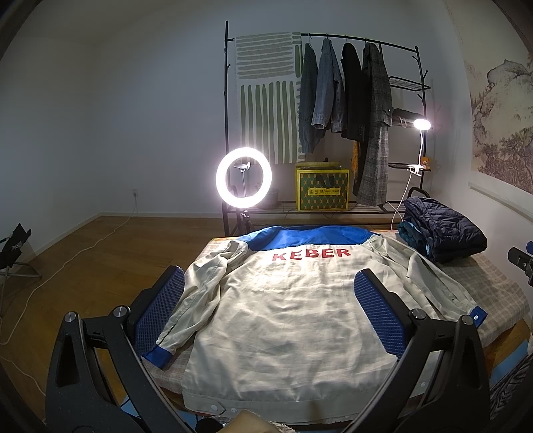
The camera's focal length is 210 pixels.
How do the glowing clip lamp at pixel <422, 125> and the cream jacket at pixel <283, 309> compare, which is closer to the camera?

cream jacket

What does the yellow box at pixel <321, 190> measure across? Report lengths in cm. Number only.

34.4

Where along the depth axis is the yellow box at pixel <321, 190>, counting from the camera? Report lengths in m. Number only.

1.286

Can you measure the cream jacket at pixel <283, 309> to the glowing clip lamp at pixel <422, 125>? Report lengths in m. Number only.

1.223

